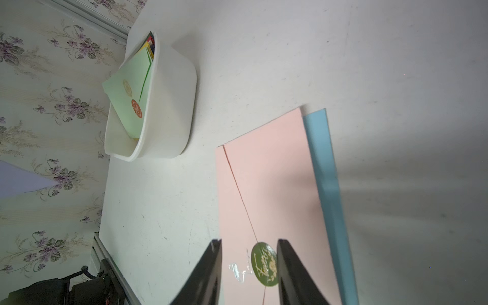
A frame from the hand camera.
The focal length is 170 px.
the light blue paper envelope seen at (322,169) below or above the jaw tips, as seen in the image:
above
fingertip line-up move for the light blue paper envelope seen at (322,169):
5.4 cm to the right, 2.3 cm up
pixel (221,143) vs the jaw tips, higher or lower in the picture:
higher
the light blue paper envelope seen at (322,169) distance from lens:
12.2 cm
